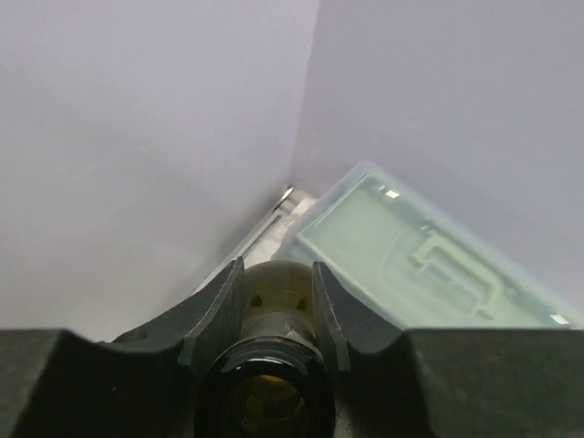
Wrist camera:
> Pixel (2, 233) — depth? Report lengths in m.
I'd estimate 0.251 m.
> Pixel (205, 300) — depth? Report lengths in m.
I'd estimate 0.098 m.
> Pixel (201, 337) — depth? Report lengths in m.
I'd estimate 0.074 m.
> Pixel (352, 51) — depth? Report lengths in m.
I'd estimate 0.482 m.
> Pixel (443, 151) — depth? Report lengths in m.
I'd estimate 0.506 m.
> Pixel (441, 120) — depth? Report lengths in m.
I'd estimate 0.479 m.
